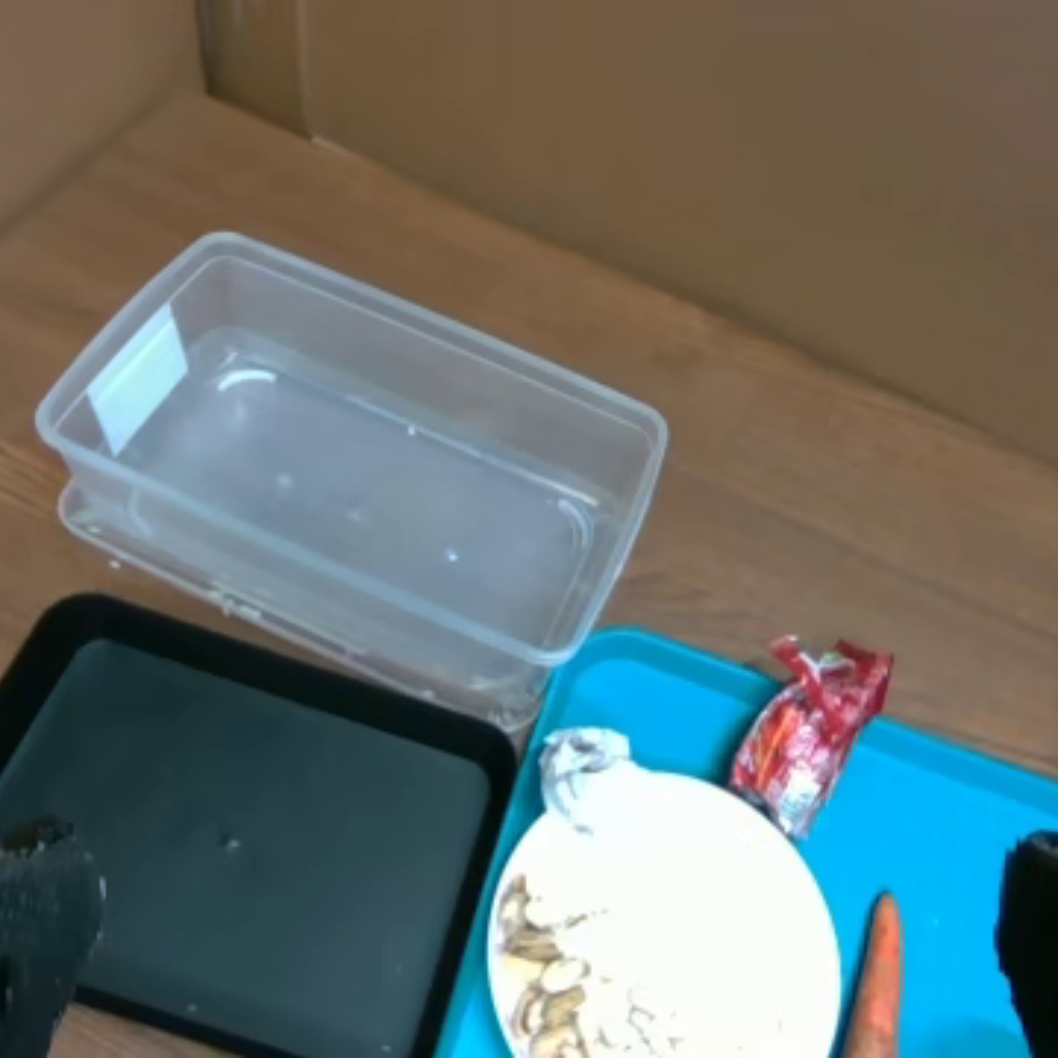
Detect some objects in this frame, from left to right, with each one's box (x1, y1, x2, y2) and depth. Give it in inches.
- clear plastic container: [35, 235, 667, 729]; 24.8 in
- white plate: [488, 773, 843, 1058]; 20.9 in
- crumpled white plastic: [541, 726, 644, 835]; 19.9 in
- red candy wrapper: [732, 638, 893, 838]; 22.0 in

